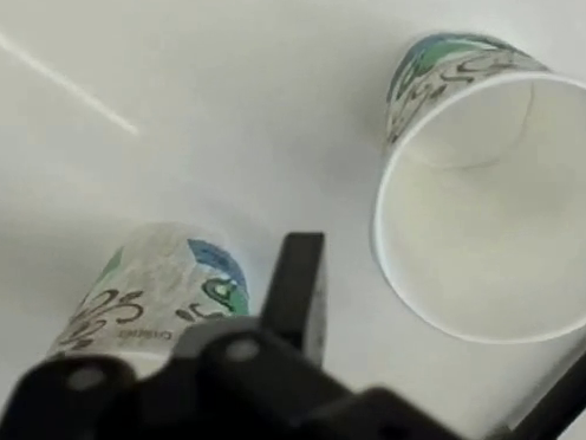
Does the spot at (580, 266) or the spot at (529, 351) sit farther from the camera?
spot at (529, 351)

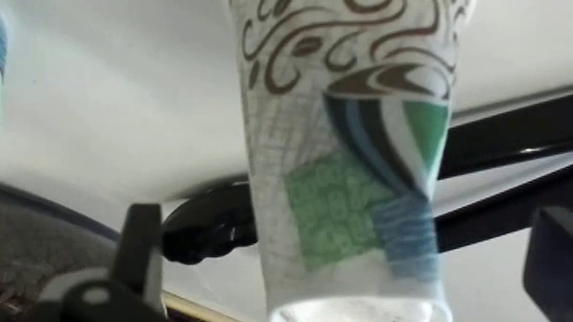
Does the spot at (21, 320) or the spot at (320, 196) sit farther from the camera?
spot at (320, 196)

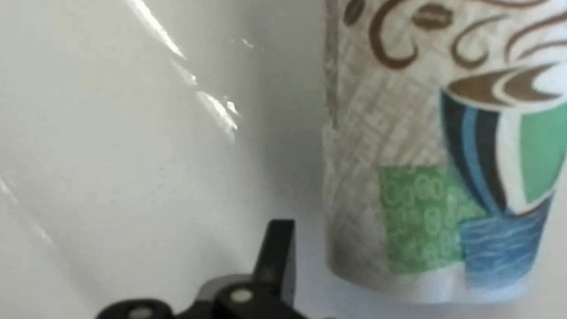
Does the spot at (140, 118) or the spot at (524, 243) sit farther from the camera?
spot at (140, 118)

